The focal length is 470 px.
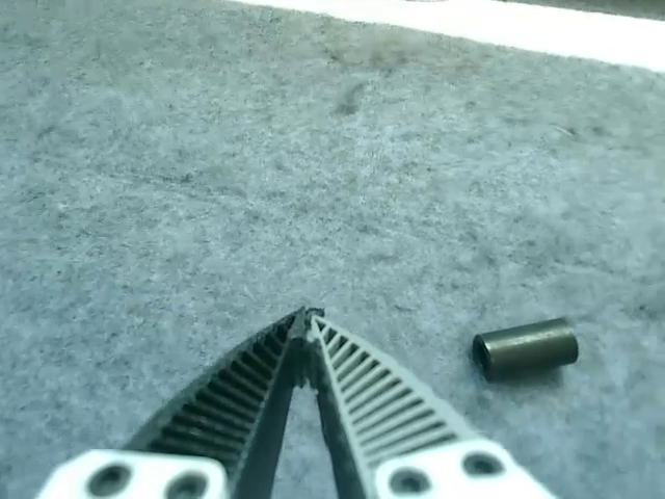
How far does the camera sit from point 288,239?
0.215m

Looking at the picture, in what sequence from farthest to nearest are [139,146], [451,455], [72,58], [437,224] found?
[72,58]
[139,146]
[437,224]
[451,455]

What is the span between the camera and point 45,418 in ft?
0.580

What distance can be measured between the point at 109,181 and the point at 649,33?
327mm

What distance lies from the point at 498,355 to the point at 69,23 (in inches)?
12.75

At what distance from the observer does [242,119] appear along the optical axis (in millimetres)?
255

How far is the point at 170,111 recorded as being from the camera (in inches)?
10.19

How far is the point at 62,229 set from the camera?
221 millimetres

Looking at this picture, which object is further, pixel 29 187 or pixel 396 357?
pixel 29 187

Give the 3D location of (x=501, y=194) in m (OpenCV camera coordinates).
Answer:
(0.081, -0.026, 0.225)

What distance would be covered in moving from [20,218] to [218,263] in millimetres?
101

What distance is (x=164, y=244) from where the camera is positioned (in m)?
0.215

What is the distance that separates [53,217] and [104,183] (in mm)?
28

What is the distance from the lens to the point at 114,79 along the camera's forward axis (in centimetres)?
27.4

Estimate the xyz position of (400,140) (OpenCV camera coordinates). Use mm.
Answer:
(35, -56, 244)

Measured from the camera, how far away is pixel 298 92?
0.869ft

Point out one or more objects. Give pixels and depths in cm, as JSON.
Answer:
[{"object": "loose sleeve", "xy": [526, 348], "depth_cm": 17.3}]

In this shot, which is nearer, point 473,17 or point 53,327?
point 53,327
